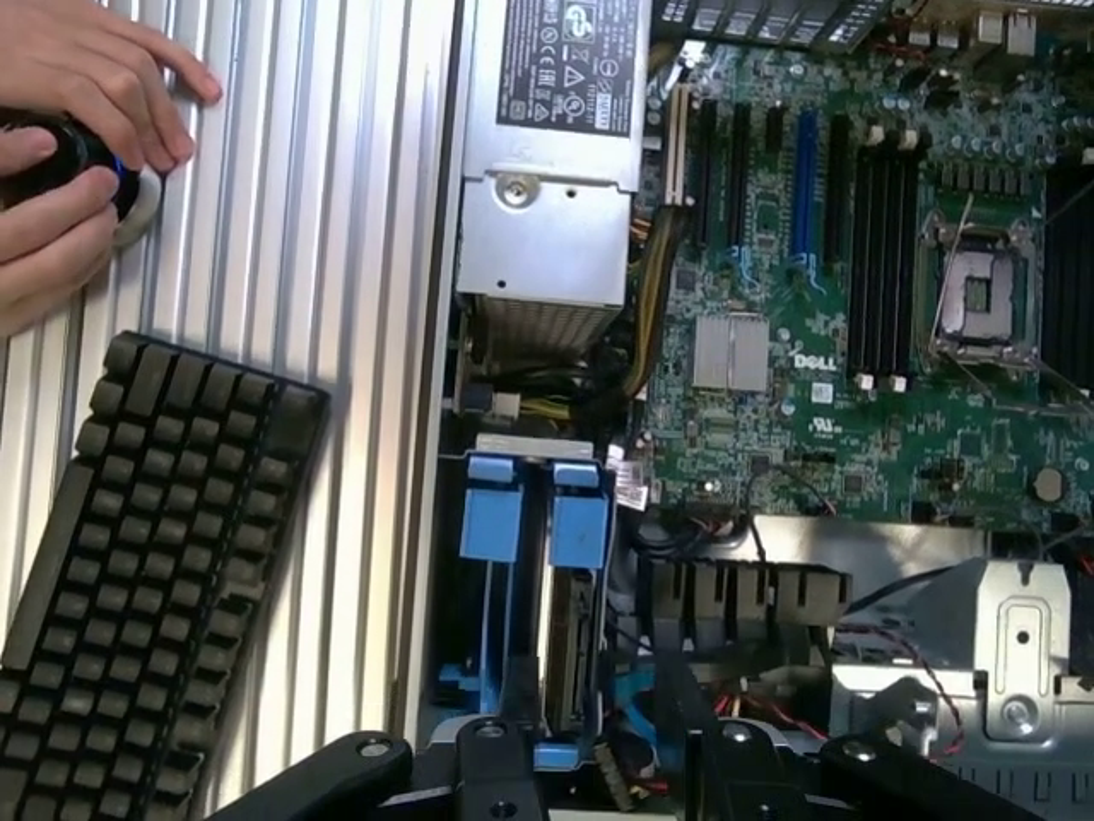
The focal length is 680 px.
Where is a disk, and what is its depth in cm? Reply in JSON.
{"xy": [568, 638], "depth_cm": 25.6}
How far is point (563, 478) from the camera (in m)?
0.249
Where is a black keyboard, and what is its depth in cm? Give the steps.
Pixel: (156, 548)
Opposite edges: (34, 561), (247, 635)
Apparent size = sqrt((247 - 34)**2 + (635 - 561)**2) = 225 px
Physical size ~ 11.9 cm
Depth = focal length * physical size / apparent size = 680 * 11.9 / 225 = 36.0 cm
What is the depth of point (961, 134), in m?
0.413
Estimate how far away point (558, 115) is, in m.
0.248
